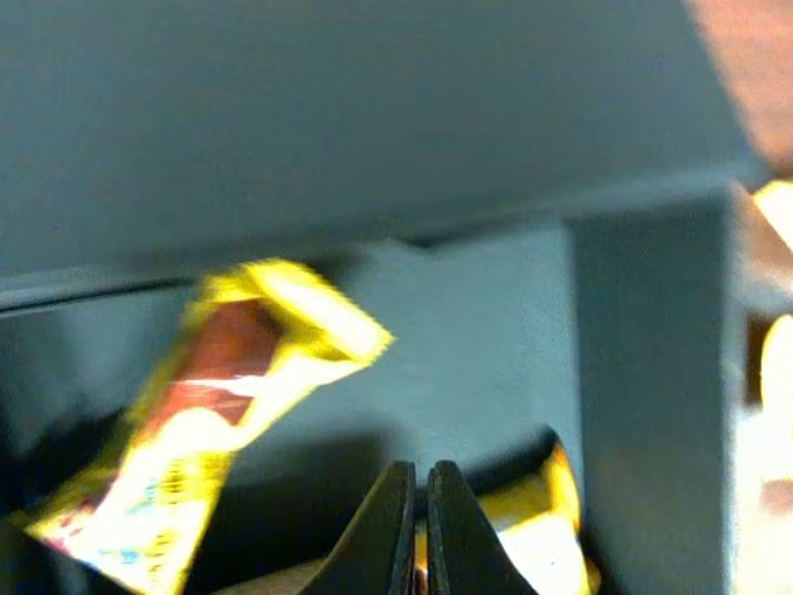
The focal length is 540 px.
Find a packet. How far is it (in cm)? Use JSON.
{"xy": [276, 337], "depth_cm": 15.1}
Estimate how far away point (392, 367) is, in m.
0.190
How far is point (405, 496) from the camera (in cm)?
7.7
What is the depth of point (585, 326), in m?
0.194
